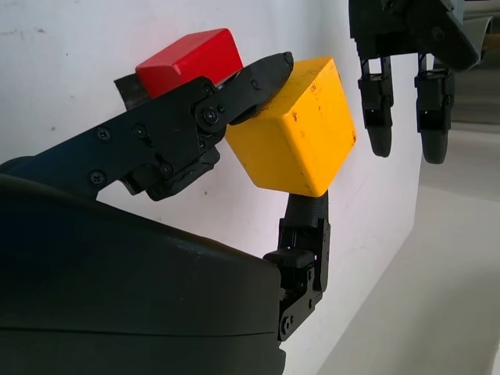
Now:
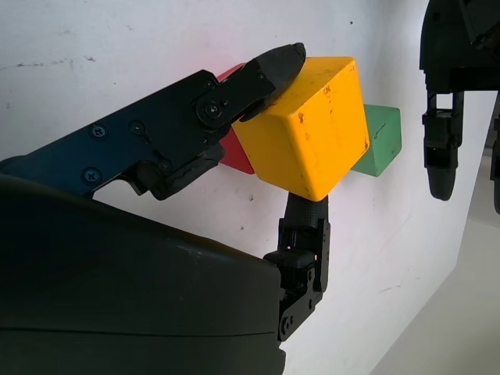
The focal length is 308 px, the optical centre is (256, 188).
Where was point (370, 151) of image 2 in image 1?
hidden
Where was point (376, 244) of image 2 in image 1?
[336, 207]
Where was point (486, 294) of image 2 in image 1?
[443, 251]
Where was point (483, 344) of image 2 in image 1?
[443, 294]
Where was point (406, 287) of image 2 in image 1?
[369, 248]
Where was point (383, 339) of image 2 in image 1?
[353, 298]
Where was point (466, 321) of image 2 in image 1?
[428, 277]
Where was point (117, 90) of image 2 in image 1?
[71, 61]
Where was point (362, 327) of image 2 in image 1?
[332, 287]
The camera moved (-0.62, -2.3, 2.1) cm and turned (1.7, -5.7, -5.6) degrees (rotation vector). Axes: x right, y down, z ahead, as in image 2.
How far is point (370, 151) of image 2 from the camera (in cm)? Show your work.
Match in image 1: hidden, so can't triangulate
Depth by eye ≈ 26.1 cm
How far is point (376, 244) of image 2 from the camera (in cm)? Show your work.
Match in image 1: (336, 207)
Lens distortion: small
With the camera's turn undone = (336, 207) rotated by (-1.7, 5.7, 5.6) degrees = (367, 226)
Shift in y = 226 - 244 = -18 px
Pixels from centre = 226 - 188 = 38 px
Depth = (focal length · move down - pixels from centre · move ahead) / shift = (308 · (-2.3) - 38 · 2.1) / (-18) = (-708.4 - 79.8) / (-18) = -788.2 / (-18) = 43.8 cm
